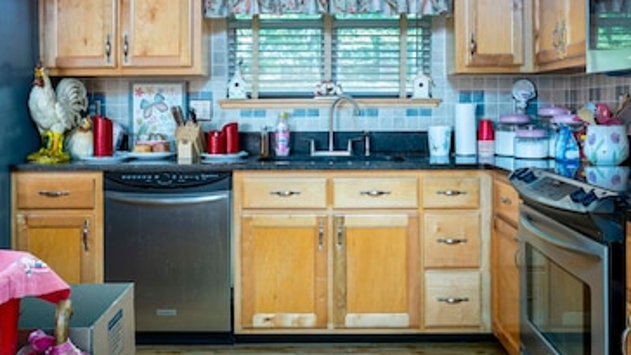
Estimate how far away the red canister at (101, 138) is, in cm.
347.9
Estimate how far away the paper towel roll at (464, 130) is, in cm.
348.0
